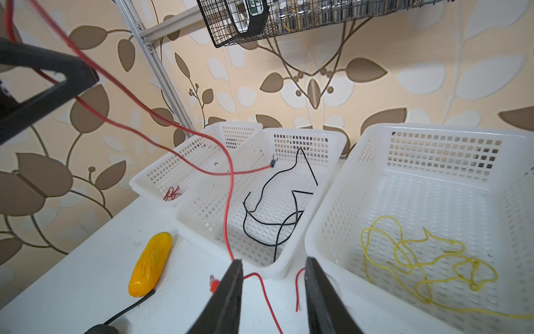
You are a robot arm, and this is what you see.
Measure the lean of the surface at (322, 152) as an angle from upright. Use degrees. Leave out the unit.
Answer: 14
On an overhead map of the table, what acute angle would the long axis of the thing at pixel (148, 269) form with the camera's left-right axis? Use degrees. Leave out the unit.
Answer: 88
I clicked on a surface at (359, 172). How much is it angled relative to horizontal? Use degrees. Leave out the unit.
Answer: 76
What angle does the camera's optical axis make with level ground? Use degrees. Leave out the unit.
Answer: 34
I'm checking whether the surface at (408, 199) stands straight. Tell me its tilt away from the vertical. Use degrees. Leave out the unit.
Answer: 90
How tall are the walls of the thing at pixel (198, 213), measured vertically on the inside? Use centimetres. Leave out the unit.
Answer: 9.9
